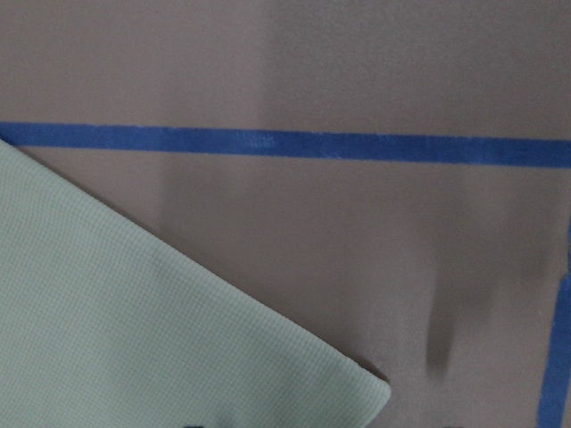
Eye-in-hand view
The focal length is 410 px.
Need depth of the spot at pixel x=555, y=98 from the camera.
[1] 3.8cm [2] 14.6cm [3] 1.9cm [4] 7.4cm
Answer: [2] 14.6cm
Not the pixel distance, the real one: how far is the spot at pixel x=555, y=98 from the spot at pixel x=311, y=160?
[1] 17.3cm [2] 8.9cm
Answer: [2] 8.9cm
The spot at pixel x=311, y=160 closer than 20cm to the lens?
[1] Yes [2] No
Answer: [1] Yes
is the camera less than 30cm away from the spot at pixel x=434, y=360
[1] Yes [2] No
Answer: [1] Yes
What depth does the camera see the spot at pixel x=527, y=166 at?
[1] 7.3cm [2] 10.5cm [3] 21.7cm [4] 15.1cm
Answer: [4] 15.1cm
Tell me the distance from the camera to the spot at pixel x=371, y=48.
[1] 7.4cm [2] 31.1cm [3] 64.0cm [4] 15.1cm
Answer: [4] 15.1cm
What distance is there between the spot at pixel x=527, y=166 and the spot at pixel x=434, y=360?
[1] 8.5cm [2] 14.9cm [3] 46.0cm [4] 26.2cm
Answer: [1] 8.5cm
